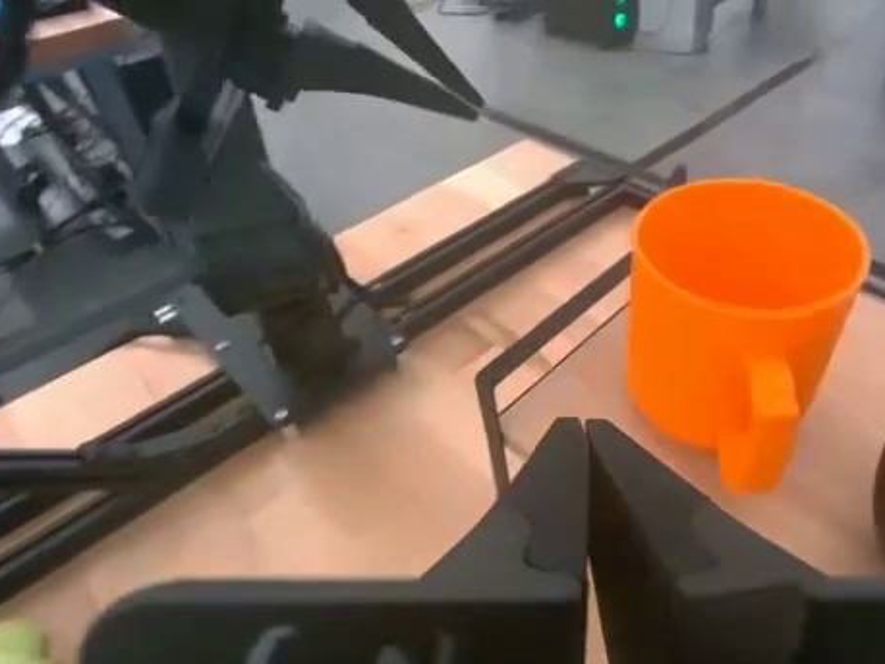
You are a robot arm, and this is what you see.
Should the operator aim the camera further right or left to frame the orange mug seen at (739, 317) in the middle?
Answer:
right
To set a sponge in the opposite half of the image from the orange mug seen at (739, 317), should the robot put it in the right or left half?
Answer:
left
